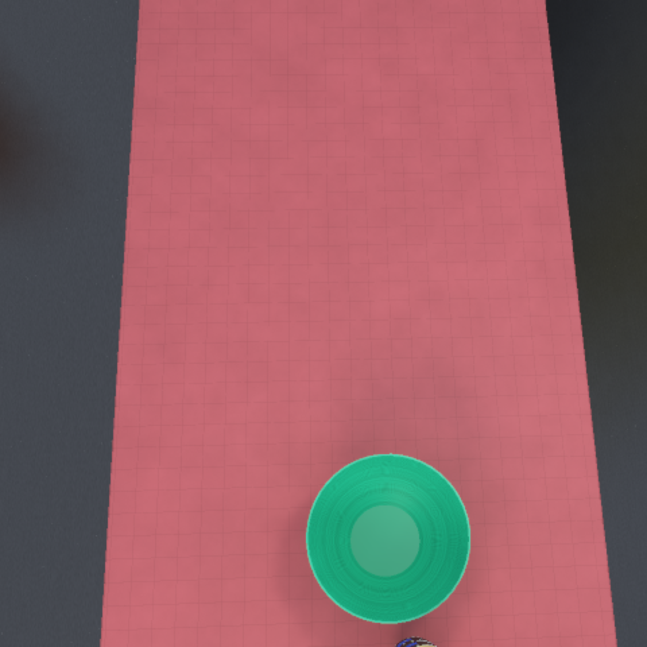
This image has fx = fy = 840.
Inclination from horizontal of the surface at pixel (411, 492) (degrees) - 50 degrees
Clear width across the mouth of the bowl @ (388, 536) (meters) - 0.153 m
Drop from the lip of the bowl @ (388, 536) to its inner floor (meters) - 0.073 m
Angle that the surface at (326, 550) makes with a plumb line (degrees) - 35 degrees
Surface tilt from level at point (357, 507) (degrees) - 43 degrees
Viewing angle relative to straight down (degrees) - 18 degrees
